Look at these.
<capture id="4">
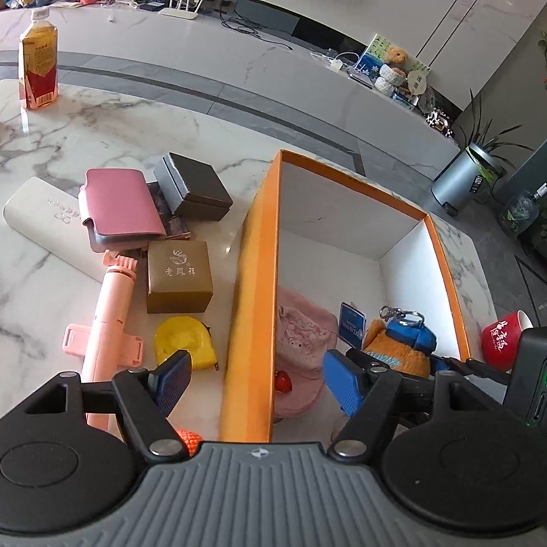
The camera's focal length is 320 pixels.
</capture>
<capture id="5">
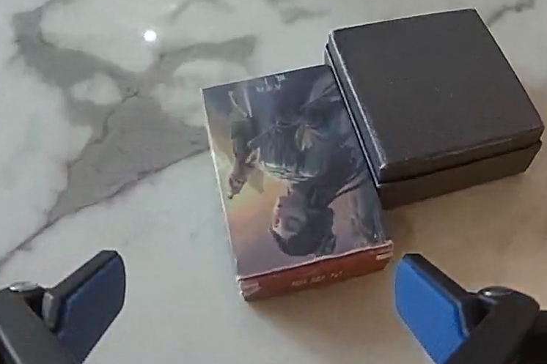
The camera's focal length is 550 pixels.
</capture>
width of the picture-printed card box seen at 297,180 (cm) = 5.3
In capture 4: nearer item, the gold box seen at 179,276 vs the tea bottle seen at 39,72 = gold box
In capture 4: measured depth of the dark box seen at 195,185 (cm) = 31.5
